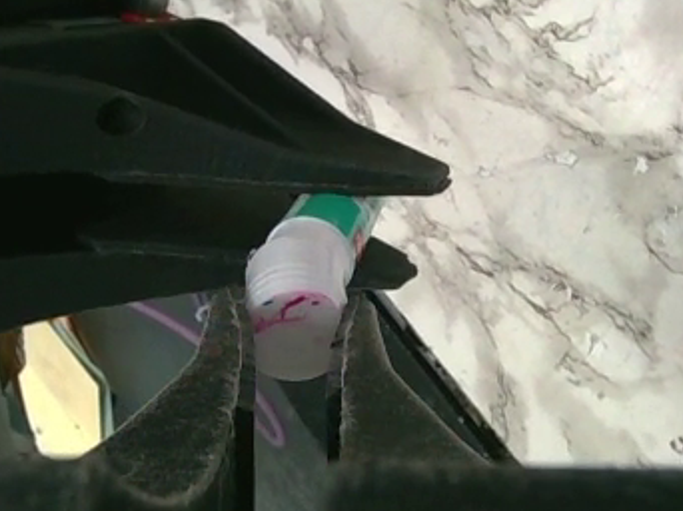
1. Tell me how far into the scene pixel (658, 50) sits, measured from the camera. Tell me briefly.
Pixel (658, 50) lies at roughly 35.6 cm from the camera.
2. Tell me how far into the scene pixel (470, 342) sits, measured from the camera. Tell me briefly.
Pixel (470, 342) lies at roughly 46.6 cm from the camera.
3. Tell me how far into the scene pixel (388, 212) sits, measured from the camera. Tell me briefly.
Pixel (388, 212) lies at roughly 50.7 cm from the camera.
4. Tell me how far into the scene pixel (26, 76) sits, measured from the camera. Tell me briefly.
Pixel (26, 76) lies at roughly 14.1 cm from the camera.
5. Tell me how far into the scene pixel (78, 296) sits, measured from the camera. Tell me briefly.
Pixel (78, 296) lies at roughly 17.2 cm from the camera.
6. Tell me how far into the scene pixel (548, 348) sits, measured from the camera. Tell me briefly.
Pixel (548, 348) lies at roughly 42.4 cm from the camera.
7. Please tell me the depth of pixel (140, 62) as seen from the camera. Tell me briefly.
The camera sees pixel (140, 62) at a depth of 18.4 cm.
8. Between pixel (470, 342) and pixel (26, 76), how far is it? Tell me briefly.
Going straight from pixel (26, 76) to pixel (470, 342) covers 36.0 cm.
